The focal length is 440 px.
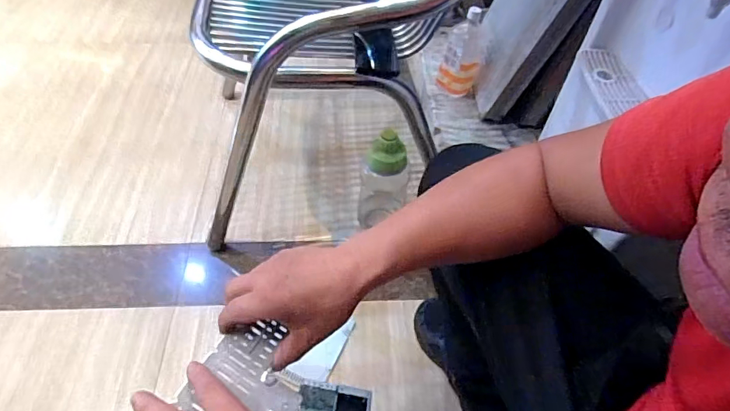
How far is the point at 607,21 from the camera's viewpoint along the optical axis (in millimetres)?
621

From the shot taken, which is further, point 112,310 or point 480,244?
point 112,310

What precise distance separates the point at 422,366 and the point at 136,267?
630mm

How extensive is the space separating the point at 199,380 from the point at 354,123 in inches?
38.24

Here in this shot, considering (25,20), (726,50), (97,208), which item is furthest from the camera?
(25,20)

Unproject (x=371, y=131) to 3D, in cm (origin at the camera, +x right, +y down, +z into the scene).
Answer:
(1.9, -21.0, 126.0)

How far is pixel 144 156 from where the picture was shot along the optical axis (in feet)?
3.688

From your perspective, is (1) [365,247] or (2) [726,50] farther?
(2) [726,50]

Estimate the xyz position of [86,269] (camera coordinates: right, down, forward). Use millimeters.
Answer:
(-596, 136, 947)

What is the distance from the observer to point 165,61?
4.662ft

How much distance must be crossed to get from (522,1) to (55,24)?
1626 mm

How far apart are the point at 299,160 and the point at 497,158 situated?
0.777m

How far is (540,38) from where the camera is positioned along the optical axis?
96.2 cm

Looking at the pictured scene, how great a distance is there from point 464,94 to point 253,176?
0.610 meters

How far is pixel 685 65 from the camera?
1.703 ft

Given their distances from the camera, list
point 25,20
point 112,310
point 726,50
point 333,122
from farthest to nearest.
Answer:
1. point 25,20
2. point 333,122
3. point 112,310
4. point 726,50

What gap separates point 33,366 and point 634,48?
3.758 ft

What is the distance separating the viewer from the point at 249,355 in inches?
16.30

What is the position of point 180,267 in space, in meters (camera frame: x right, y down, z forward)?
(-0.396, 0.132, 0.951)

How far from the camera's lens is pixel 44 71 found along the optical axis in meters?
1.395

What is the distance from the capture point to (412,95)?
0.804 metres

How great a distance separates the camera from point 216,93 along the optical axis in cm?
130.1

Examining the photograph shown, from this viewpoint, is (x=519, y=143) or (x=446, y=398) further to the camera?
(x=519, y=143)
